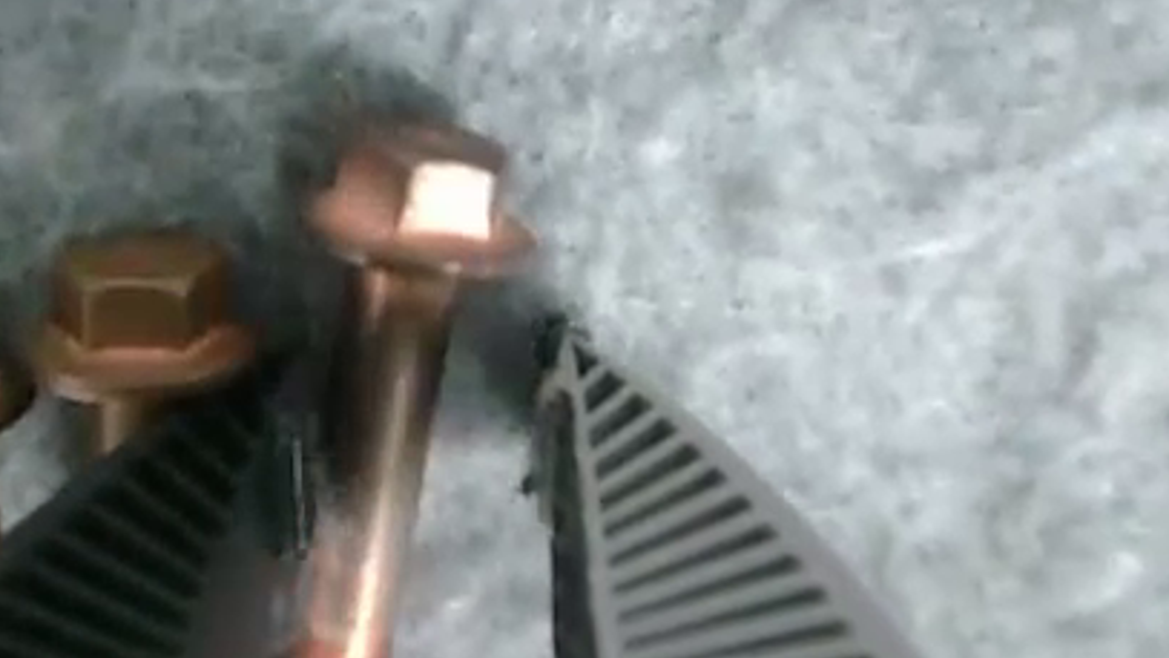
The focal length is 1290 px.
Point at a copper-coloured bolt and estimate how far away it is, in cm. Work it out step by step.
Position in the image: (142, 331)
Edges: (38, 377), (226, 262)
Apparent span = sqrt((226 - 38)**2 + (377 - 262)**2) = 220 px
Real span ~ 1.8 cm
Depth = focal length * real span / apparent span = 1290 * 1.8 / 220 = 10.6 cm
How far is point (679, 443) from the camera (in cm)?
10.2
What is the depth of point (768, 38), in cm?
11.3
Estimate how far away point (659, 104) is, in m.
0.115
